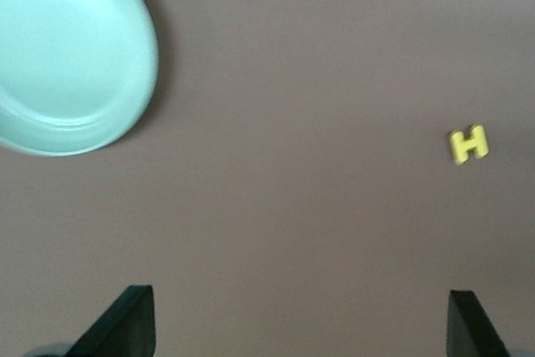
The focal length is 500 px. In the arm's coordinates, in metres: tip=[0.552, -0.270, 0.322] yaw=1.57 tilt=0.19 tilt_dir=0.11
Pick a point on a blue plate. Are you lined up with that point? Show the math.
Blue plate: pixel (39, 48)
Where the gripper would land: (313, 97)
Error right in the picture ≈ -0.247 m
Error up in the picture ≈ 0.055 m
Picture right, in the arm's axes = (cos(yaw), sin(yaw)) = (cos(1.57), sin(1.57)) = (0.001, 1.000)
Picture up, in the arm's axes = (-sin(yaw), cos(yaw)) = (-1.000, 0.001)
Move = error right × picture right + error up × picture up = -0.247 × (0.001, 1.000) + 0.055 × (-1.000, 0.001) = (-0.055, -0.247) m
New position = tip + move = (0.552, -0.270) + (-0.055, -0.247) = (0.497, -0.517) m
Distance to move = √((-0.055)² + (-0.247)²) = 0.253 m
Lined up (within 0.02 m)? 0.253 ≥ 0.02, so no
